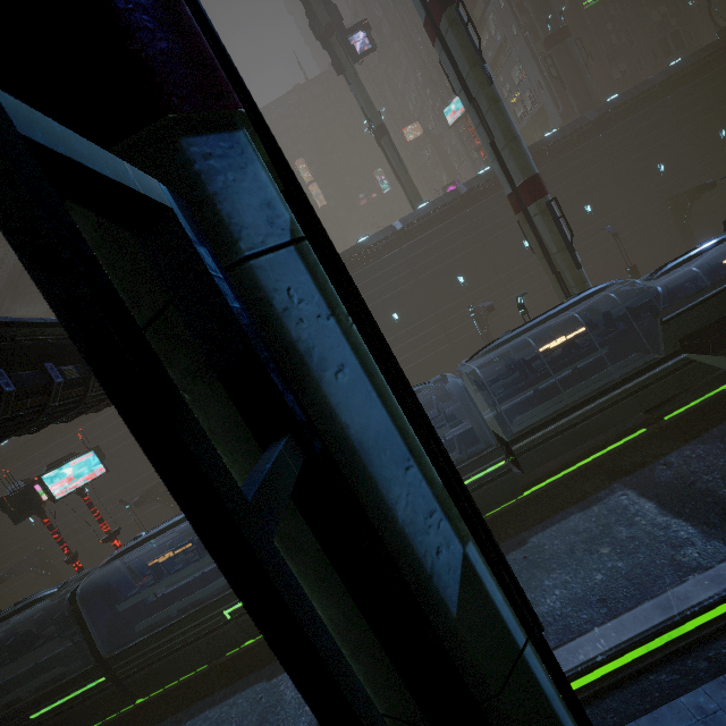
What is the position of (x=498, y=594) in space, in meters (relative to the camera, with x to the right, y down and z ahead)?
(0.60, 1.02, 1.60)

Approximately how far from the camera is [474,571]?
1.56 meters

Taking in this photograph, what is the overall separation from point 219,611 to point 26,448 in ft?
95.7

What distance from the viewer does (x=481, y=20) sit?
41.2 meters

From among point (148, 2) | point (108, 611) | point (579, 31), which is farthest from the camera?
point (579, 31)

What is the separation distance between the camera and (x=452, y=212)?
2969cm

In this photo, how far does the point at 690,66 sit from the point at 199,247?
45.1 meters

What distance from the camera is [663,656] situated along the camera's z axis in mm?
7586

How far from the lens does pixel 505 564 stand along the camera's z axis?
2.54 meters

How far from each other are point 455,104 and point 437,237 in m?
20.1

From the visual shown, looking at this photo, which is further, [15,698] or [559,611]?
[15,698]

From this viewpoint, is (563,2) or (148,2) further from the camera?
(563,2)

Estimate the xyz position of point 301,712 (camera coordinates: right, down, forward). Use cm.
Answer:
(-186, 1051, 1090)

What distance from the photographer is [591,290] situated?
1345 cm

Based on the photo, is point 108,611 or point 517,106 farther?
point 517,106

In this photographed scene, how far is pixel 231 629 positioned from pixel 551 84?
5104cm

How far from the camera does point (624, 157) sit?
29047 mm

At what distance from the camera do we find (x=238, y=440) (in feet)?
4.65

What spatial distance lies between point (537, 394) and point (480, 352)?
315 centimetres

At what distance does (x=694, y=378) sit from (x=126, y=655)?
22761 millimetres

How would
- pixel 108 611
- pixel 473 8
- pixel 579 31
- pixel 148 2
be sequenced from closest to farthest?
pixel 148 2 → pixel 108 611 → pixel 579 31 → pixel 473 8

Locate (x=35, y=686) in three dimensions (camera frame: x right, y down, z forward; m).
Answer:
(-12.21, 12.08, 13.54)

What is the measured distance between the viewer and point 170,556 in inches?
517
